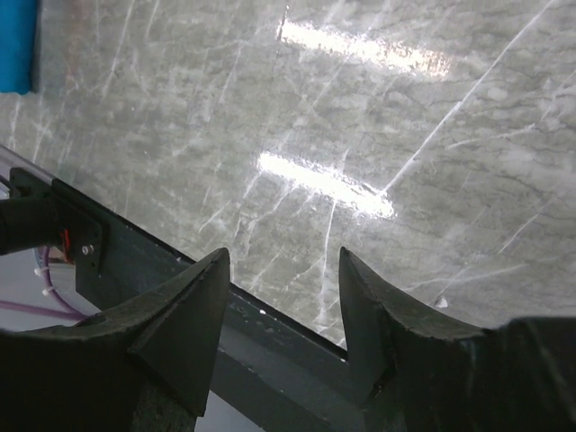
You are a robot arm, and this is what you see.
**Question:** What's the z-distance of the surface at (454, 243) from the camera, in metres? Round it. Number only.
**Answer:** 0.23

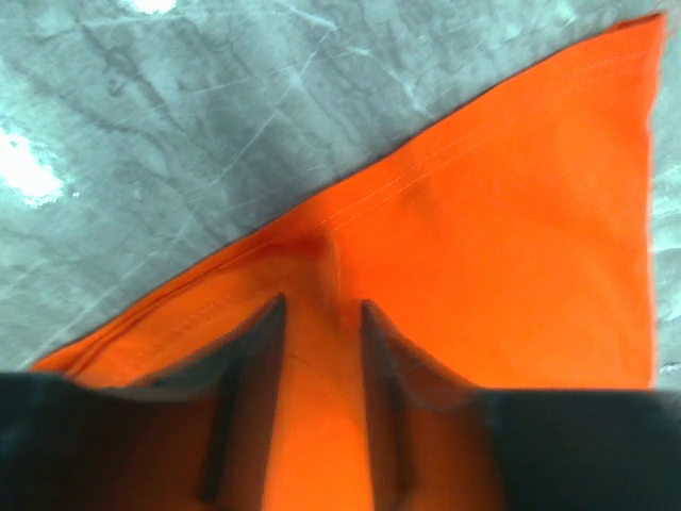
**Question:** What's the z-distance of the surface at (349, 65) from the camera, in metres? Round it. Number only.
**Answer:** 0.15

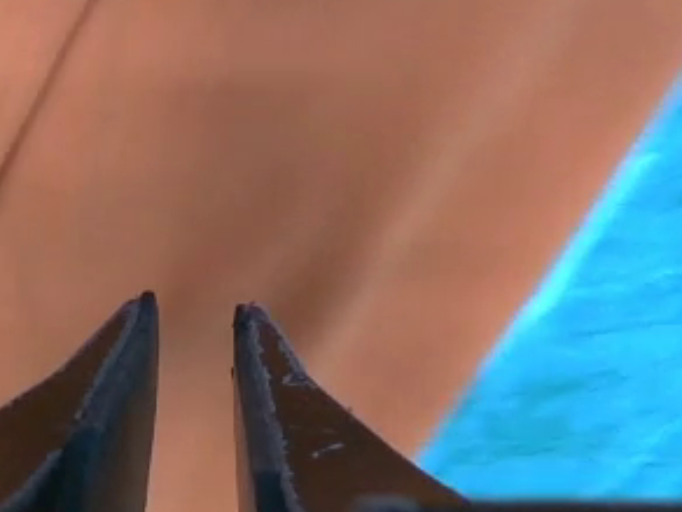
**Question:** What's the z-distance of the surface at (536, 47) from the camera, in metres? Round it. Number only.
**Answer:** 0.18

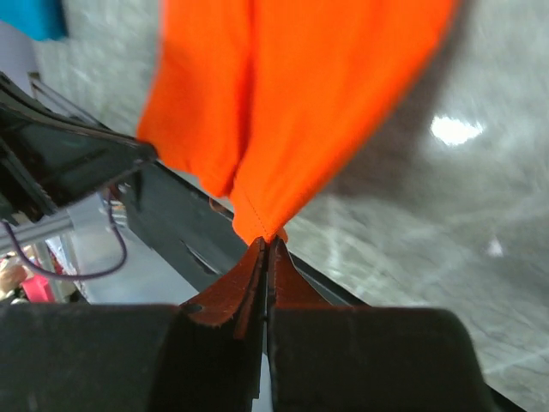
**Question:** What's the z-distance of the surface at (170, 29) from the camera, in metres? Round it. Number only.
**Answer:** 0.25

